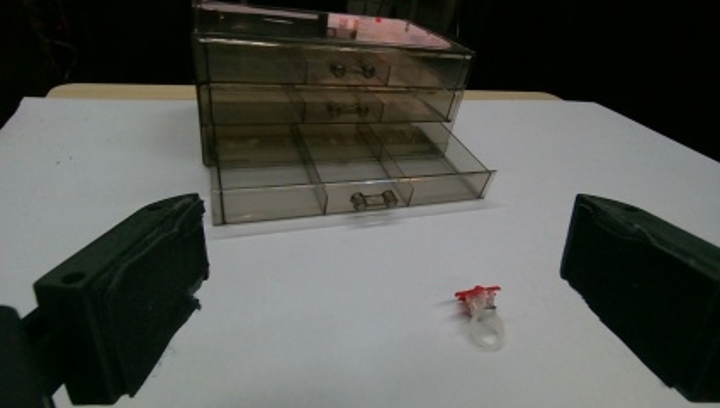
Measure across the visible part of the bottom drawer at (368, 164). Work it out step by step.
Physical size: about 22.4 cm
Endpoints: (213, 176), (473, 156)
Size in pixels = sqrt((473 - 213)^2 + (176 - 156)^2) = 261 px
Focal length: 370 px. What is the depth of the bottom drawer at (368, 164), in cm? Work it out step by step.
Distance from the camera = focal length * physical size / size in pixels = 370 * 22.4 / 261 = 31.8 cm
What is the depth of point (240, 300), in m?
0.207
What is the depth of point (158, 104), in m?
0.379
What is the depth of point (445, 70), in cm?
32.7
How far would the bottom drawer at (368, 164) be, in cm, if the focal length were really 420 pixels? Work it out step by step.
Distance from the camera = focal length * physical size / size in pixels = 420 * 22.4 / 261 = 36.0 cm
